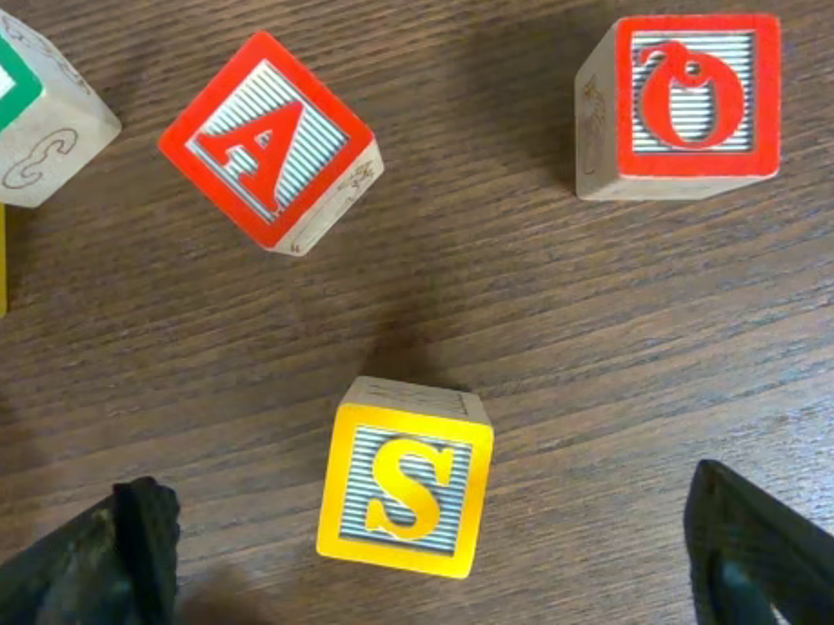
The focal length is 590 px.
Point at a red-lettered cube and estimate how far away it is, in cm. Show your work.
Pixel: (268, 142)
Endpoints: (220, 208), (329, 91)
Span in the image = sqrt((329 - 220)^2 + (208 - 91)^2) = 160 px
Actual span: about 3.1 cm
Depth = focal length * actual span / span in the image = 590 * 3.1 / 160 = 11.4 cm
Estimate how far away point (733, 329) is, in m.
0.141
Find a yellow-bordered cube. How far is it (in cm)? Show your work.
Pixel: (413, 442)
Endpoints: (329, 464), (484, 488)
Span in the image = sqrt((484 - 329)^2 + (488 - 464)^2) = 157 px
Actual span: about 2.9 cm
Depth = focal length * actual span / span in the image = 590 * 2.9 / 157 = 10.9 cm
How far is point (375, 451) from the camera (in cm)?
11.1
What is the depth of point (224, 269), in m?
0.145
